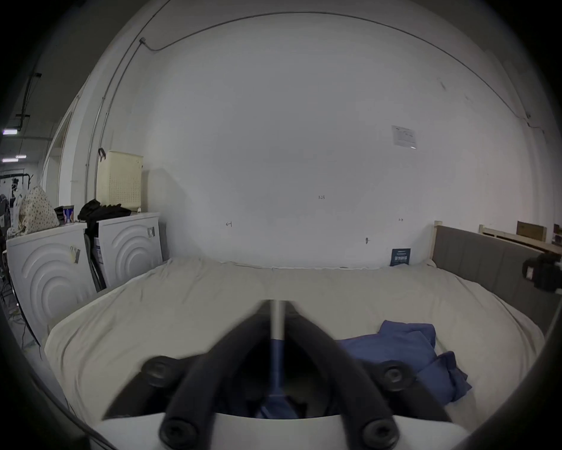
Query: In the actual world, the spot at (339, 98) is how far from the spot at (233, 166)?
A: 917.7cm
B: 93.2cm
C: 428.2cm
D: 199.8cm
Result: B
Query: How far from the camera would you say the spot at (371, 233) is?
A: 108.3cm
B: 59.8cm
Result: A
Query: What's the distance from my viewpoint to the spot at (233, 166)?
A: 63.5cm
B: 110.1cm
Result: B
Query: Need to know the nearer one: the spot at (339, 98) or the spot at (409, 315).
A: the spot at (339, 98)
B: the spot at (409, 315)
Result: B
